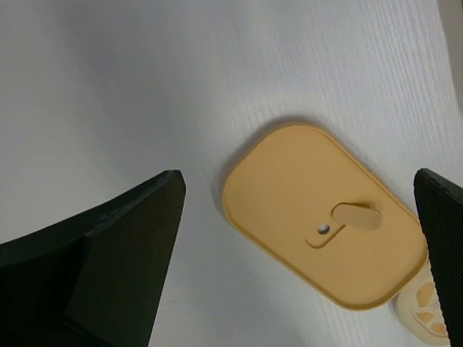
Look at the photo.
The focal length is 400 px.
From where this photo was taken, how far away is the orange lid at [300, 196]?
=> 0.310 meters
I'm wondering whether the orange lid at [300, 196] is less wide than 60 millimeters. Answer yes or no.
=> no
